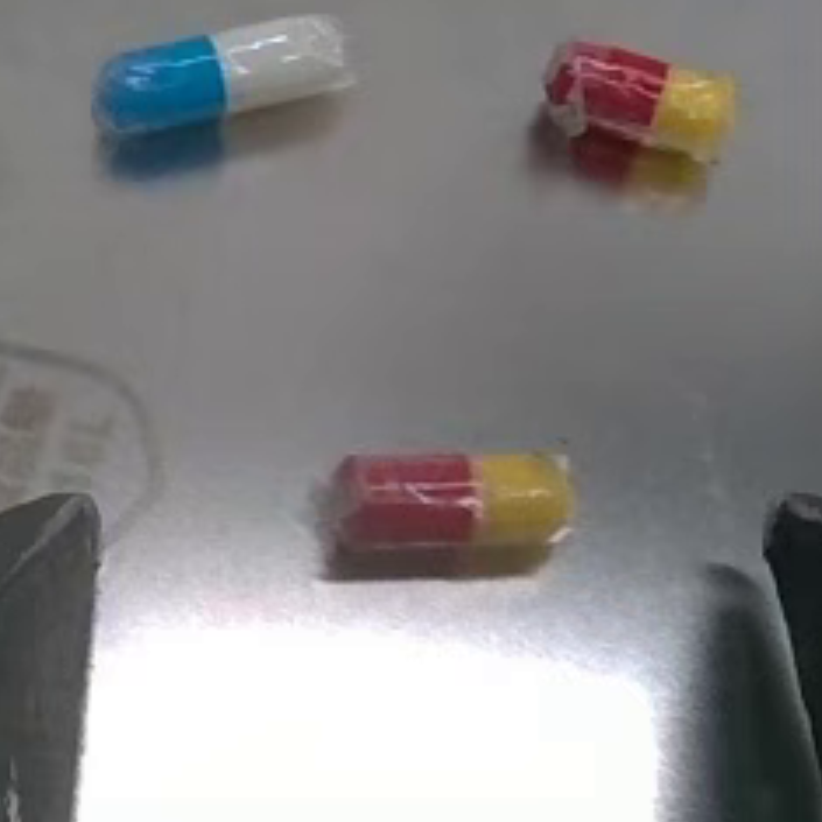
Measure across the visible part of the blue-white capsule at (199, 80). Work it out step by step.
True size: about 2.4 cm
Opposite edges: (94, 103), (344, 50)
Size in the image = sqrt((344 - 94)^2 + (103 - 50)^2) = 256 px
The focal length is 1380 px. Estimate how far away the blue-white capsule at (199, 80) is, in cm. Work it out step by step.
Depth = focal length * true size / size in the image = 1380 * 2.4 / 256 = 12.9 cm
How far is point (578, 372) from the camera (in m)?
0.118
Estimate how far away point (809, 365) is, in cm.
12.0
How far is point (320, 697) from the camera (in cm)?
10.1
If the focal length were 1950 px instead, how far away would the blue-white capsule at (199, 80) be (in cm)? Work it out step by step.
Depth = focal length * true size / size in the image = 1950 * 2.4 / 256 = 18.3 cm
